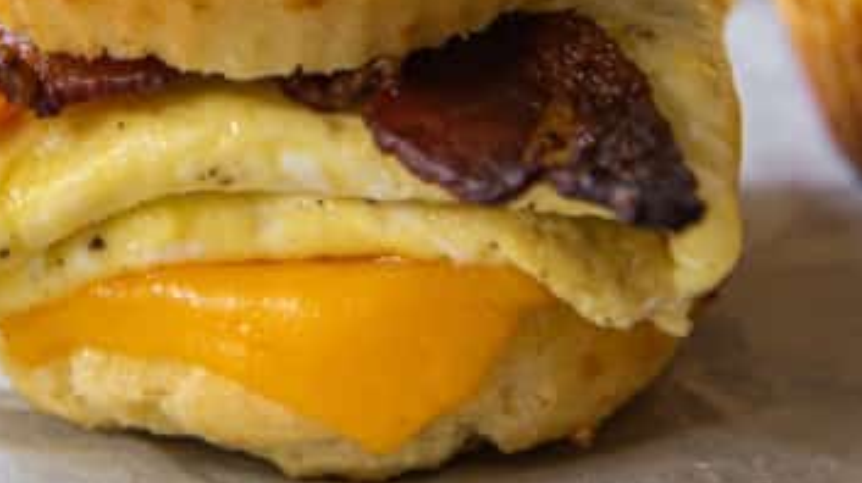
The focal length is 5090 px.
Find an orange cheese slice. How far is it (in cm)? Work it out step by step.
Position in the image: (301, 330)
Edge pixels: (6, 320), (506, 340)
Apparent size = sqrt((506 - 6)^2 + (340 - 320)^2) = 500 px
Physical size: about 5.1 cm
Depth = focal length * physical size / apparent size = 5090 * 5.1 / 500 = 51.9 cm
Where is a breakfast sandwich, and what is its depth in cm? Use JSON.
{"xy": [274, 76], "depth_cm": 52.5}
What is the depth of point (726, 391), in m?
0.551
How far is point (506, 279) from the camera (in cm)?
52.3
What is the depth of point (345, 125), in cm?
52.1
